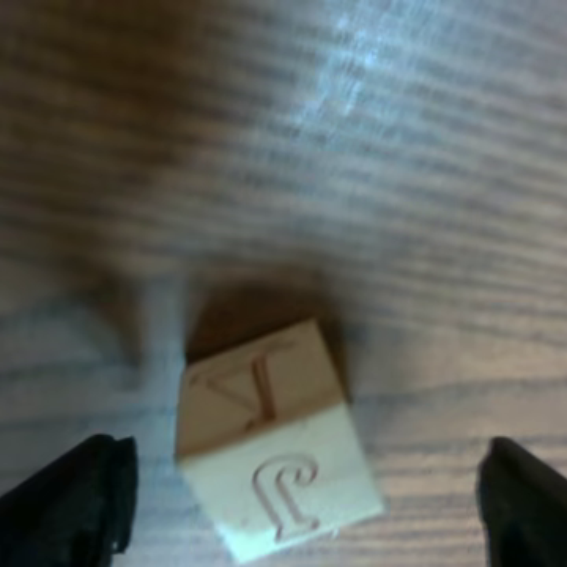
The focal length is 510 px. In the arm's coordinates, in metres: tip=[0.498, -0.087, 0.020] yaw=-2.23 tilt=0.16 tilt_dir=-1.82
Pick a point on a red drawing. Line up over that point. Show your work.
Red drawing: pixel (287, 470)
Spot straight below the gripper: (286, 465)
Gap right in the picture ≈ -0.001 m
Gap up in the picture ≈ 0.004 m
Picture right, in the arm's axes = (cos(yaw), sin(yaw)) = (cos(-2.23), sin(-2.23)) = (-0.612, -0.790)
Picture up, in the arm's axes = (-sin(yaw), cos(yaw)) = (0.790, -0.612)
Move = gap right · picture right + gap up · picture up = -0.001 · (-0.612, -0.790) + 0.004 · (0.790, -0.612) = (0.004, -0.002) m
Target = tip + move = (0.498, -0.087) + (0.004, -0.002) = (0.502, -0.089) m
Distance to move = √(0.004² + (-0.002)²) = 0.004 m
Lined up before moving (within 0.02 m)? 0.004 < 0.02, so yes
